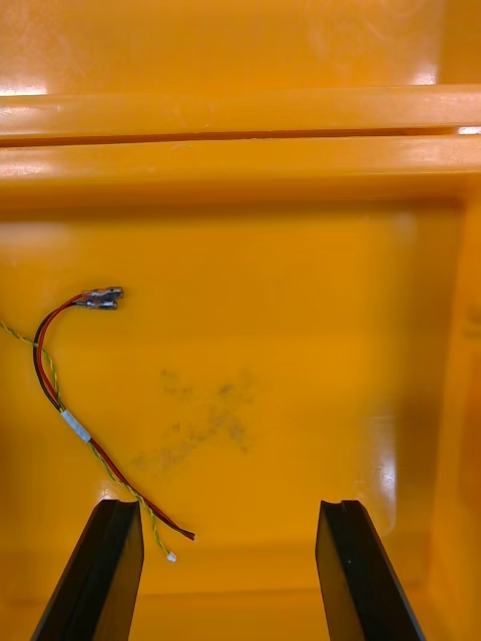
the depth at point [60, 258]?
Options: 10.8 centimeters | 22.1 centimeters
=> 22.1 centimeters
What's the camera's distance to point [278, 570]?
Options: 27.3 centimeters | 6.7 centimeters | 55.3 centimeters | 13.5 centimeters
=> 27.3 centimeters
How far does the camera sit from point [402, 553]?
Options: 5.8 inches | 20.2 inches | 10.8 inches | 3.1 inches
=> 10.8 inches
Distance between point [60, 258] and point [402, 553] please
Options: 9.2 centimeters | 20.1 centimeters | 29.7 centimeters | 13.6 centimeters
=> 29.7 centimeters
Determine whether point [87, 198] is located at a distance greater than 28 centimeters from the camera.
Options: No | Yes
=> No
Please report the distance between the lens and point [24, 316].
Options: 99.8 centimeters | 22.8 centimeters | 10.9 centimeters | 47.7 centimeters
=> 22.8 centimeters
